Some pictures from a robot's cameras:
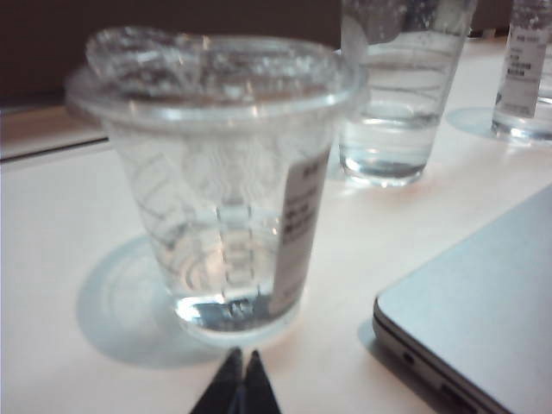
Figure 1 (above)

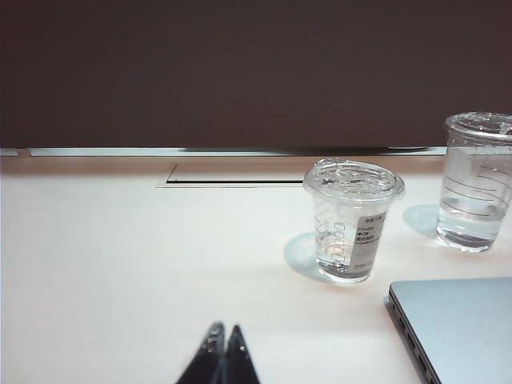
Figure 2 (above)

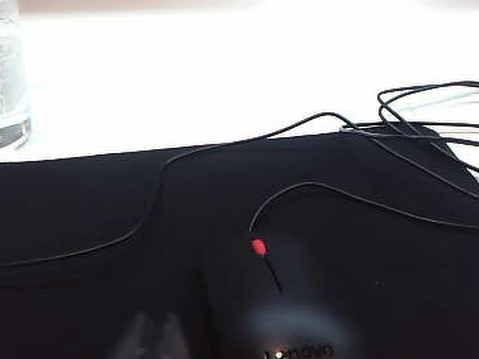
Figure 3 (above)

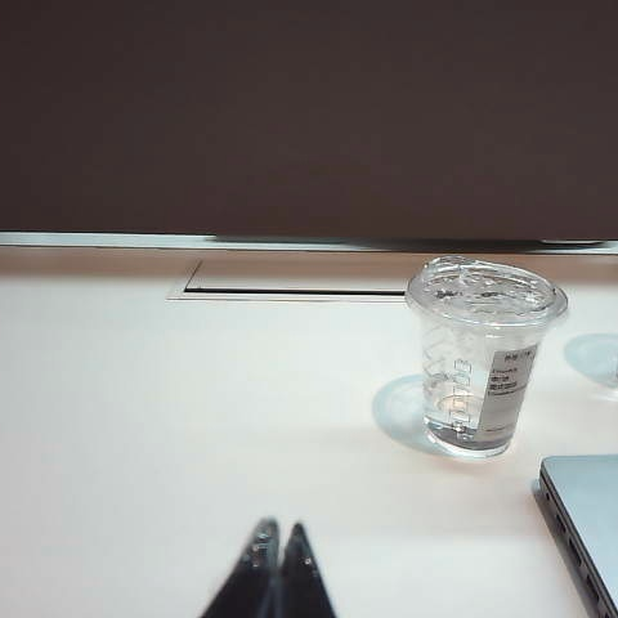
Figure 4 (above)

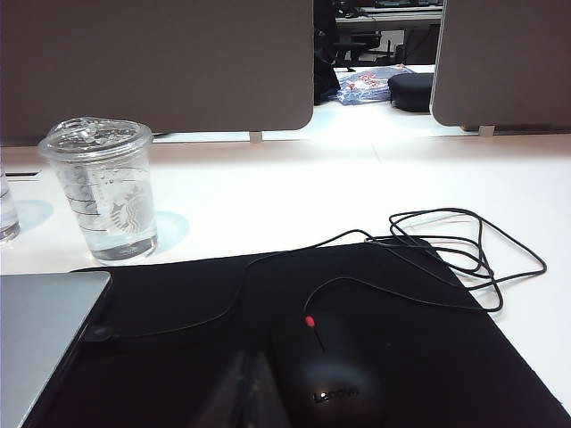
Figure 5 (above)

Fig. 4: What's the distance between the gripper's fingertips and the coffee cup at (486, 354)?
0.262 meters
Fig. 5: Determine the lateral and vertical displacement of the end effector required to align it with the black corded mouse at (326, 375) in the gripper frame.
0.028 meters right, then 0.126 meters down
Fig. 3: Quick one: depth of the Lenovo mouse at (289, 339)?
0.234 meters
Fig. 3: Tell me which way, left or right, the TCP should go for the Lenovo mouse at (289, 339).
right
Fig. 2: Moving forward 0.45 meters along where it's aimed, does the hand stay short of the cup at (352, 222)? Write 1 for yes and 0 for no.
0
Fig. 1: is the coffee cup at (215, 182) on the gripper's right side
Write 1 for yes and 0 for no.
0
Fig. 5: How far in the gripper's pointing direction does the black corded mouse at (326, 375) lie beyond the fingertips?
0.093 meters
